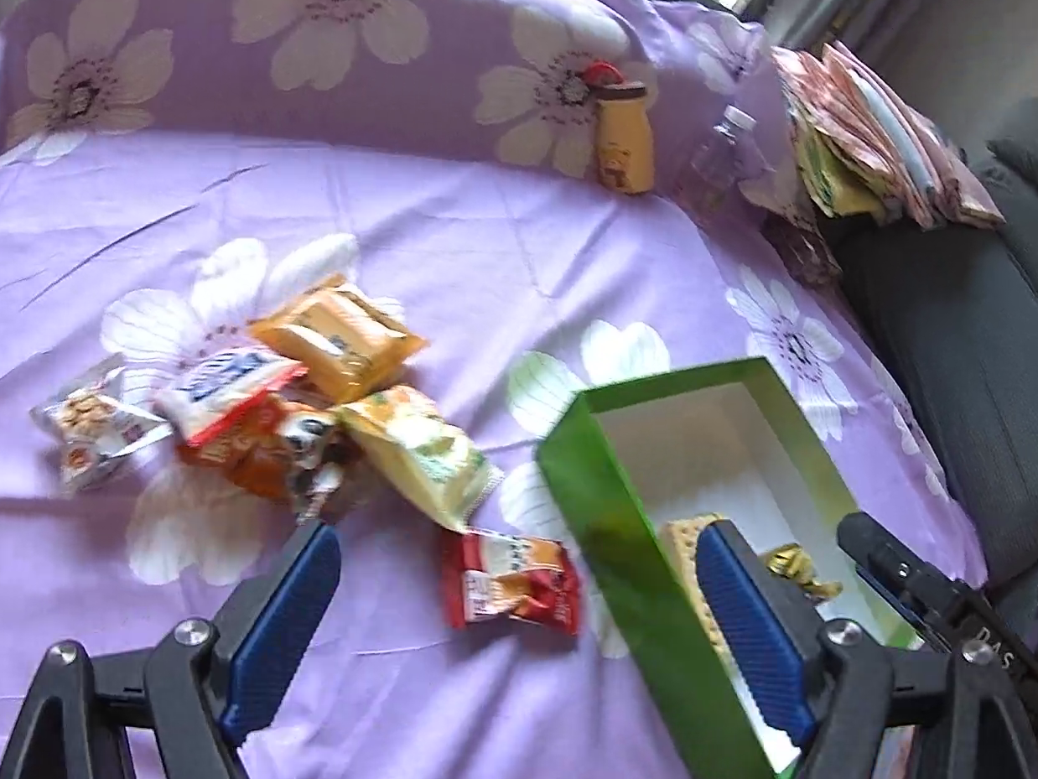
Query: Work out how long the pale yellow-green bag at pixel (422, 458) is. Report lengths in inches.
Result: 3.5
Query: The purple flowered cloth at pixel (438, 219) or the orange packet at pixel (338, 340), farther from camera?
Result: purple flowered cloth
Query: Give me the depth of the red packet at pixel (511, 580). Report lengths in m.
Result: 0.264
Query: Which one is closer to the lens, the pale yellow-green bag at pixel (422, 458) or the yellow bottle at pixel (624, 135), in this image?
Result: pale yellow-green bag
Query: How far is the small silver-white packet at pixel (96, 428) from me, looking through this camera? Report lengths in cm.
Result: 19.4
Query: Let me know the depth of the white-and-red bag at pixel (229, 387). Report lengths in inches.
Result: 9.1
